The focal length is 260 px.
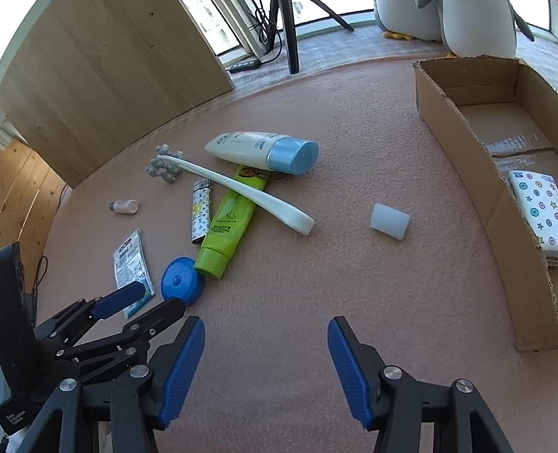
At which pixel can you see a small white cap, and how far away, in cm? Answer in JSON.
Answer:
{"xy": [389, 221], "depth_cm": 18.3}

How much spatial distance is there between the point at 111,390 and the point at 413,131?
0.293 metres

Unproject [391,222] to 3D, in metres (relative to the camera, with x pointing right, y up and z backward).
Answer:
(0.085, 0.005, -0.183)

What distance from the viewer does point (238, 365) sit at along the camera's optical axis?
7.20 inches

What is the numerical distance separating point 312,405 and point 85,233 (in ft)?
1.599

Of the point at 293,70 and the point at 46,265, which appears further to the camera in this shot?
the point at 46,265

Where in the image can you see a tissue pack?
(544, 216)

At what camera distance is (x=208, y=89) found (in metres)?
0.400

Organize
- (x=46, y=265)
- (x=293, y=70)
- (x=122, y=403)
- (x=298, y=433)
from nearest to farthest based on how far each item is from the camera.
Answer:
1. (x=122, y=403)
2. (x=298, y=433)
3. (x=293, y=70)
4. (x=46, y=265)

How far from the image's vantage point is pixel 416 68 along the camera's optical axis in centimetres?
18.1

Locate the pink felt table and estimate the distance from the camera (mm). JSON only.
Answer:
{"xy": [306, 299], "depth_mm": 190}

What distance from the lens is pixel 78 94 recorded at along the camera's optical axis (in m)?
0.359

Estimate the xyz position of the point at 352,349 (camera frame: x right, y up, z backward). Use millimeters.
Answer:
(28, -44, -84)

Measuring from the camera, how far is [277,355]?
17.7 centimetres

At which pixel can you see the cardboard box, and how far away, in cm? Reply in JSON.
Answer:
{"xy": [469, 182], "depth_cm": 16.6}

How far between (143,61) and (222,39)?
7.52 inches

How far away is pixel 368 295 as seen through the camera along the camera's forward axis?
0.174m

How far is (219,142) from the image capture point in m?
0.279

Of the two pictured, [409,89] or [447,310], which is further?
[409,89]

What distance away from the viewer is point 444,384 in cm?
12.2

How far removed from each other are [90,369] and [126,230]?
26.6 cm
